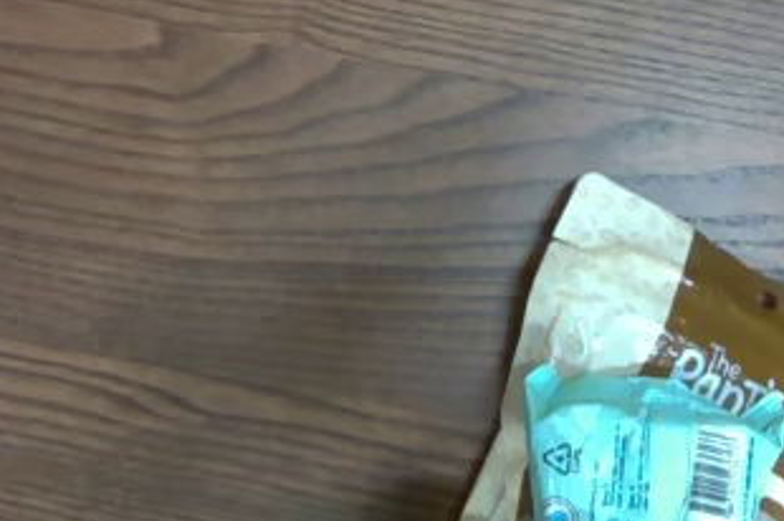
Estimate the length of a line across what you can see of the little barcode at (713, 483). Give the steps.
True size ≈ 2.4 cm
Edge pixels: (710, 515), (720, 432)
Size in the image = √((720 − 710)² + (515 − 432)²) = 84 px
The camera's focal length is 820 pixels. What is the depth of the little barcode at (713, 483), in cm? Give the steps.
Distance from the camera = focal length × true size ÷ size in the image = 820 × 2.4 ÷ 84 = 23.4 cm
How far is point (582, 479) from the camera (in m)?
0.244
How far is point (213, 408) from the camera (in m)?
0.297
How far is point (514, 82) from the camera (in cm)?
29.6
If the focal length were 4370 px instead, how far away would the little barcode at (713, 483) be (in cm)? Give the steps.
Distance from the camera = focal length × true size ÷ size in the image = 4370 × 2.4 ÷ 84 = 124.9 cm
